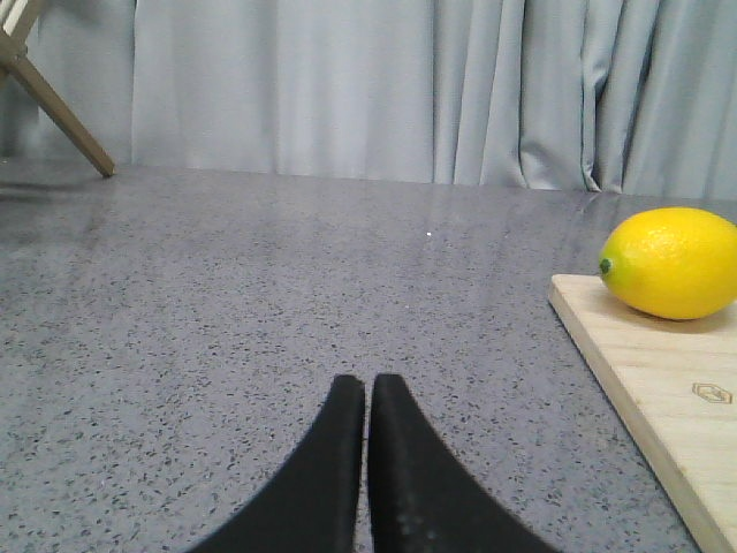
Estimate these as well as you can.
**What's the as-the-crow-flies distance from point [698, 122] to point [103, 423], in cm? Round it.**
72 centimetres.

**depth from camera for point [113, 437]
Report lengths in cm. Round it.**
24 centimetres.

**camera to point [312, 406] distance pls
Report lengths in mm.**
269 millimetres.

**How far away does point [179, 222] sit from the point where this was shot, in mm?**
510 millimetres.

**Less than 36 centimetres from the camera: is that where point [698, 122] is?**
Nope.

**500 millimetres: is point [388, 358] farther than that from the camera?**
Nope.

